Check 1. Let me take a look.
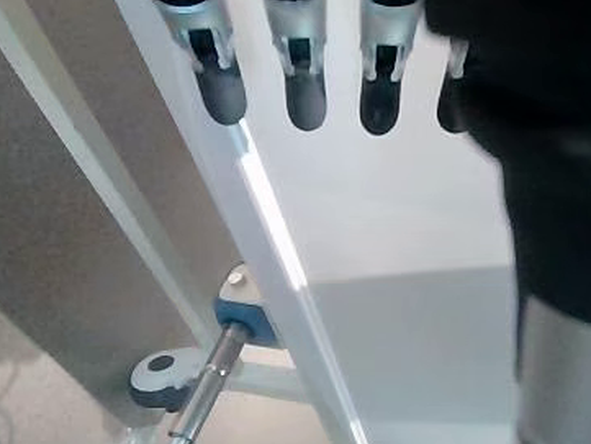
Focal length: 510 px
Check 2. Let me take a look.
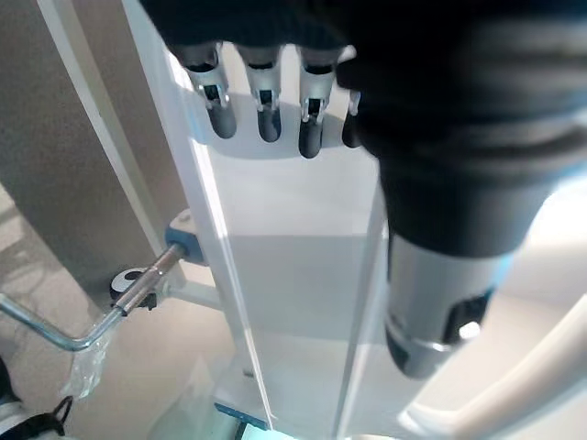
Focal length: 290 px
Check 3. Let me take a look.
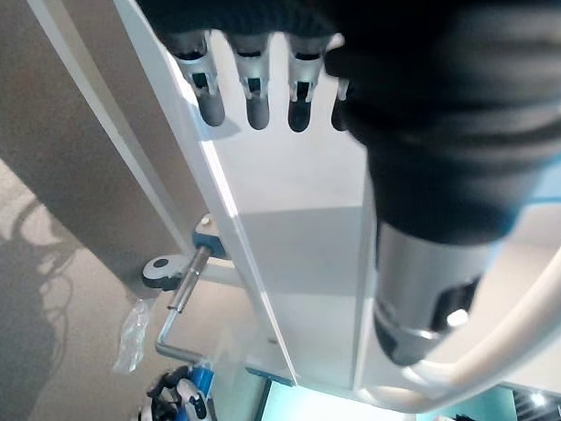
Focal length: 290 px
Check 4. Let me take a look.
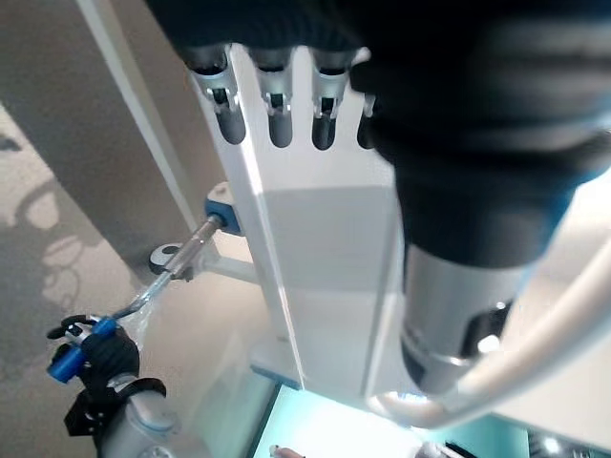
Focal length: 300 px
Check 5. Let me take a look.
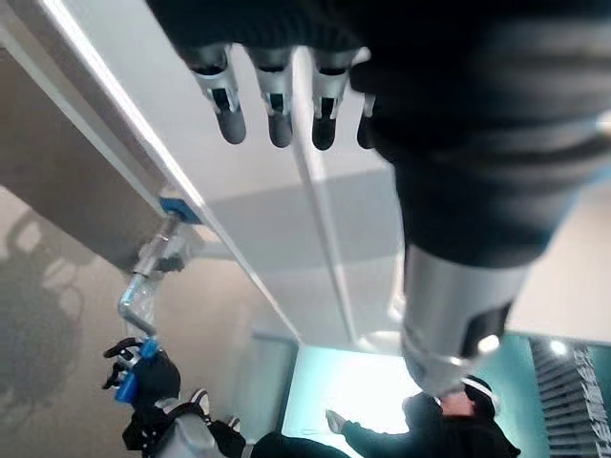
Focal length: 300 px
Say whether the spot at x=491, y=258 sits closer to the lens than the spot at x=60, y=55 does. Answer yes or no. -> Yes.
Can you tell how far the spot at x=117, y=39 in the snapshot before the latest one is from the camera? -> 40.7 centimetres, roughly.
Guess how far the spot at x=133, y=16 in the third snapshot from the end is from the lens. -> Around 16.0 centimetres.
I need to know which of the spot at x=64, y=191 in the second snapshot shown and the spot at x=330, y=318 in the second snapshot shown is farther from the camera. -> The spot at x=64, y=191 in the second snapshot shown, by depth.
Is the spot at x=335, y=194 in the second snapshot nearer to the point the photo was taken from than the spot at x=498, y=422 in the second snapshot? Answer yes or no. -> Yes.
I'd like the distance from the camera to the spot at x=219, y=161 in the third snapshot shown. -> Approximately 22.3 centimetres.
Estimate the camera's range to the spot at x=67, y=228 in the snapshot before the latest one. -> It's about 54.7 centimetres away.
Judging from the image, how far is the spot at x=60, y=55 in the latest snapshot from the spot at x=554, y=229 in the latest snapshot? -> Estimated: 62.7 centimetres.
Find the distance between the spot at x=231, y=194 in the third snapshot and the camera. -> 24.4 centimetres, roughly.
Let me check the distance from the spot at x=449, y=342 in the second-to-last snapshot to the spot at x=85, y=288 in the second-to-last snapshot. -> Just about 72.2 centimetres.
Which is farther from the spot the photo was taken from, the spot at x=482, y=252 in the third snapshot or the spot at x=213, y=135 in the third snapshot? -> The spot at x=213, y=135 in the third snapshot, I'd say.
